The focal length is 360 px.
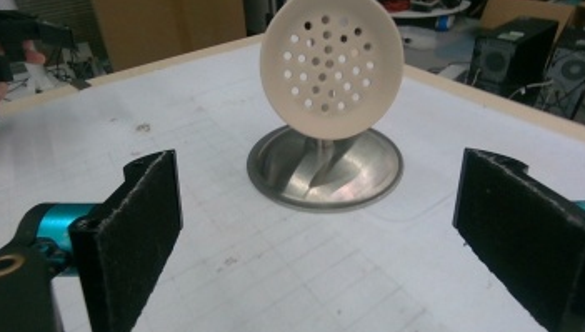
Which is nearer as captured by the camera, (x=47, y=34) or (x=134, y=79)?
(x=47, y=34)

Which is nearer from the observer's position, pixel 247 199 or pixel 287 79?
pixel 287 79

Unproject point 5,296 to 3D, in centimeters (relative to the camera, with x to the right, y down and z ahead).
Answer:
(-4.1, 1.9, 5.0)

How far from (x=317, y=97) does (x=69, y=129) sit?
0.325 metres

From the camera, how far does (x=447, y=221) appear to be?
0.281 m

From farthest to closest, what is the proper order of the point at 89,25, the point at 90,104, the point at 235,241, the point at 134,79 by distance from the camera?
the point at 89,25 → the point at 134,79 → the point at 90,104 → the point at 235,241

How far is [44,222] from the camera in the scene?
0.072 m

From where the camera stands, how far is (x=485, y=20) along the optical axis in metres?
2.381

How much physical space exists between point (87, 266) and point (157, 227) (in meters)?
0.023

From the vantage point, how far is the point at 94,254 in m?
0.062

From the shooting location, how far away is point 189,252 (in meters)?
0.267

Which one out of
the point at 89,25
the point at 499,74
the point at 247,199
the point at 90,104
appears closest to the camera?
the point at 247,199

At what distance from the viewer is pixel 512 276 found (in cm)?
8.2

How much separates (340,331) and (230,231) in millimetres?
112

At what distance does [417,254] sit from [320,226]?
7.2 centimetres

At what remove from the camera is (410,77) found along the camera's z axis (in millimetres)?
497

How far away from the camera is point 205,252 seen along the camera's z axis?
0.266 meters

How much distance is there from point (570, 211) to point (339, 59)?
9.27 inches

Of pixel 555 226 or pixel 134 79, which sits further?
pixel 134 79

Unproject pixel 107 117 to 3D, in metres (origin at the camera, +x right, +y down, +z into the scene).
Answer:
(-0.236, -0.062, 0.451)

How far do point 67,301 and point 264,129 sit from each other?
244 millimetres

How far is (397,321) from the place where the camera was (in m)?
0.218

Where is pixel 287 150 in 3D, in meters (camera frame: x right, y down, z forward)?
(-0.005, -0.015, 0.359)
